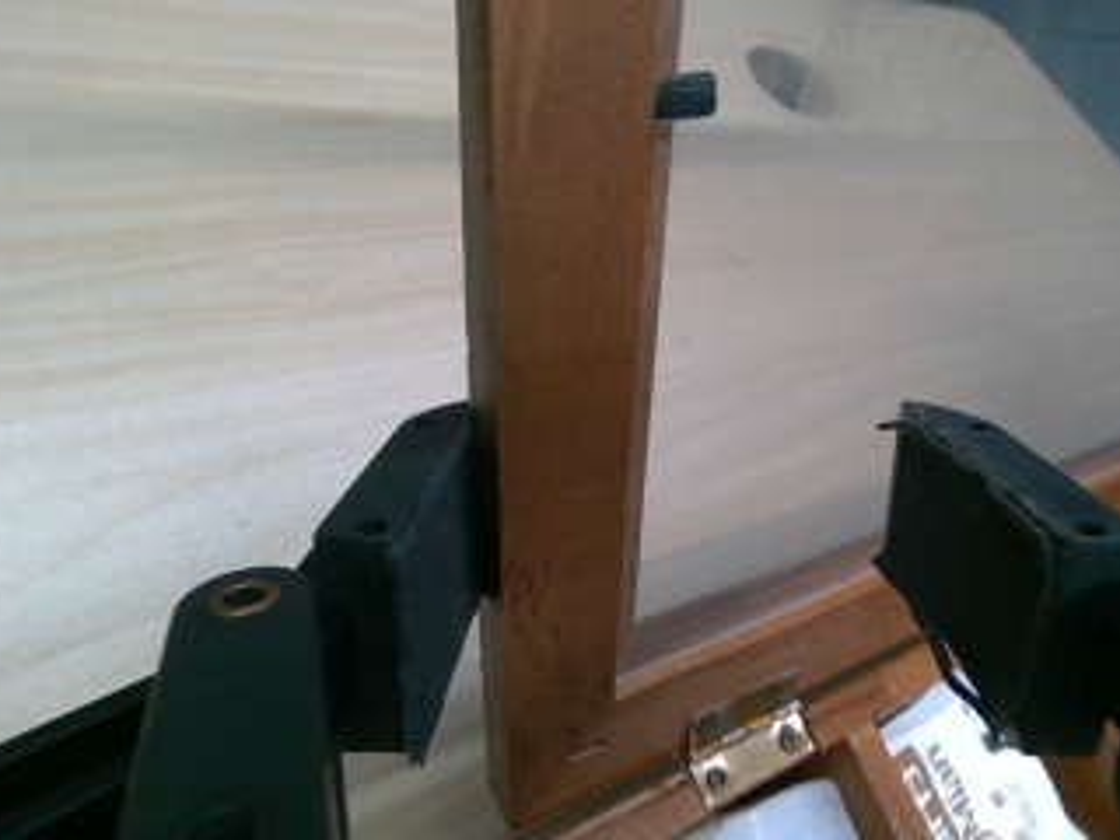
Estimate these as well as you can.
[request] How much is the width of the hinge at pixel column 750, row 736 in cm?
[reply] Just about 1.3cm.
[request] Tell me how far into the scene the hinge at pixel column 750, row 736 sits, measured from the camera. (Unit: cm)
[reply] It's about 12.9cm away.
